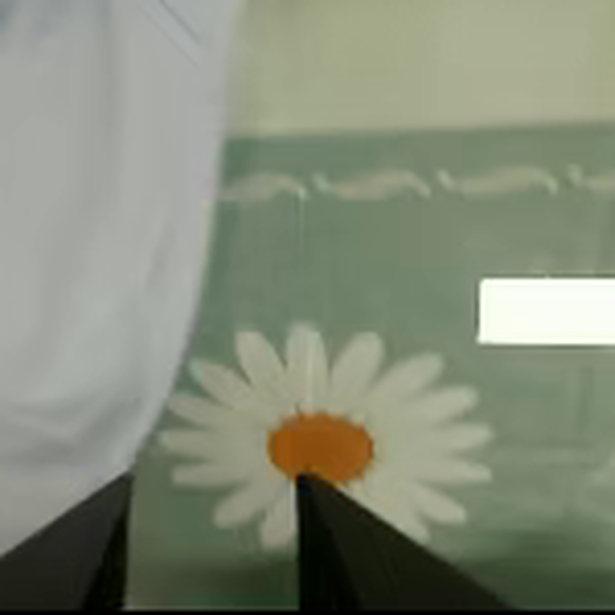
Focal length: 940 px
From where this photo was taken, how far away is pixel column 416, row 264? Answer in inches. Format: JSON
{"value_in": 12.1}

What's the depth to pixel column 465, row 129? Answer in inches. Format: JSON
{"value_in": 11.0}

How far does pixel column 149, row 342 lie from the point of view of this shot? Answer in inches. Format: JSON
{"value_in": 13.0}

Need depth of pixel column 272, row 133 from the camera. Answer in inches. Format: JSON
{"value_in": 11.1}

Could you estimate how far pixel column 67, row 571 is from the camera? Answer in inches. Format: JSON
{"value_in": 5.5}

